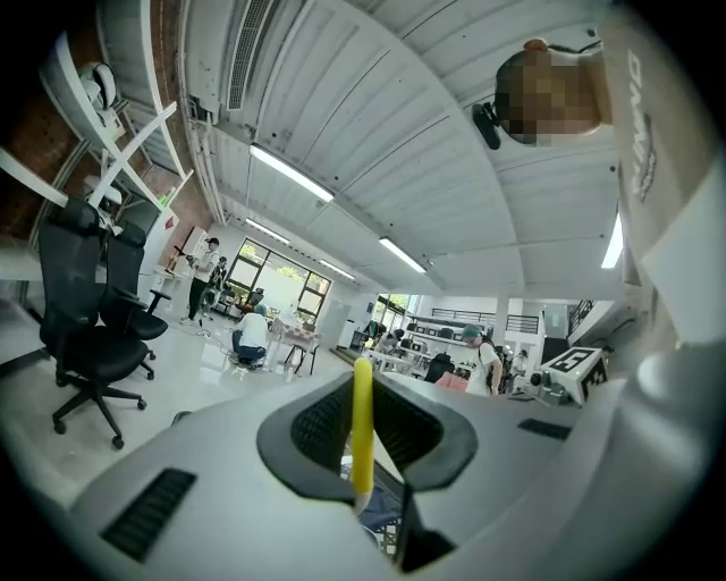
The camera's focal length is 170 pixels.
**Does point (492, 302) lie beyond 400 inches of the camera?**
no

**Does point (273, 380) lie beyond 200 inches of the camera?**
no

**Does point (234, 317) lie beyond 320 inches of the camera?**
no

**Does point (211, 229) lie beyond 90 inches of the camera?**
yes

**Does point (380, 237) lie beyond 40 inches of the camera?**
yes

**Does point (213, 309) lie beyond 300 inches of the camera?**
no

